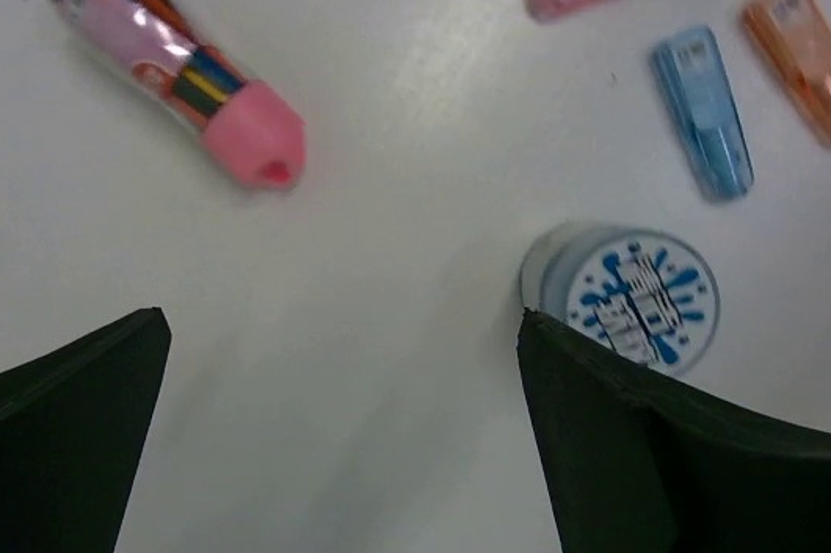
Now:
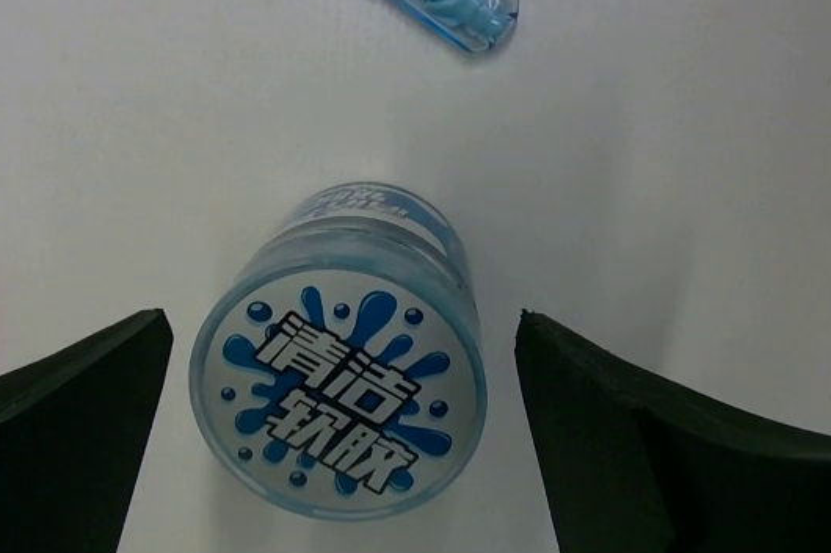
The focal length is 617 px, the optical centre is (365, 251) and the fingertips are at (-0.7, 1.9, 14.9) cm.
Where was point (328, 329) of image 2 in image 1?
[659, 273]
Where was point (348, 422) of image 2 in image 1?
[636, 324]
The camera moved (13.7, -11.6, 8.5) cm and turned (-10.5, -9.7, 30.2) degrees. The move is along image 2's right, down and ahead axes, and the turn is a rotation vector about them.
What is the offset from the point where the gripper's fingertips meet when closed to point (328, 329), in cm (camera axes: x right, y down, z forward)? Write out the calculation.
Match in image 1: (659, 273)
Lens distortion: small
Without the rotation = (659, 273) rotated by (10.5, 9.7, -30.2) degrees = (743, -42)
Shift in x = 743 - 328 = 415 px
Pixels from centre = 743 - 365 = 378 px
Depth = (focal length * move right - pixels from centre * move ahead) / shift = (617 * 13.7 - 378 * 8.5) / 415 = (8452.9 - 3213) / 415 = 5239.9 / 415 = 12.6 cm
Right of the camera = (x - centre x) * depth / focal length = (328 - 365) * 12.6 / 617 = -0.8 cm
Down from the camera = (y - centre y) * depth / focal length = (329 - 251) * 12.6 / 617 = 1.6 cm
From the fingertips = (right, down, depth) - fingertips = (-0.8, 1.6, 12.6) - (-0.7, 1.9, 14.9) = (-0.1, -0.3, -2.3) cm
Would closing now pinch that exact spot? no
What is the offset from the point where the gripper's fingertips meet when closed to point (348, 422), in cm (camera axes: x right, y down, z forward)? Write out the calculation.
Match in image 1: (636, 324)
Lens distortion: small
Without the rotation = (636, 324) rotated by (10.5, 9.7, -30.2) degrees = (743, 25)
Shift in y = 25 - 422 = -397 px
Pixels from centre = 25 - 251 = -226 px
Depth = (focal length * move down - pixels from centre * move ahead) / shift = (617 * (-11.6) - (-226) * 8.5) / (-397) = (-7157.2 - (-1921)) / (-397) = -5236.2 / (-397) = 13.2 cm
Right of the camera = (x - centre x) * depth / focal length = (348 - 365) * 13.2 / 617 = -0.4 cm
Down from the camera = (y - centre y) * depth / focal length = (422 - 251) * 13.2 / 617 = 3.7 cm
From the fingertips = (right, down, depth) - fingertips = (-0.4, 3.7, 13.2) - (-0.7, 1.9, 14.9) = (0.3, 1.8, -1.7) cm
Would closing now pinch that exact spot? maybe
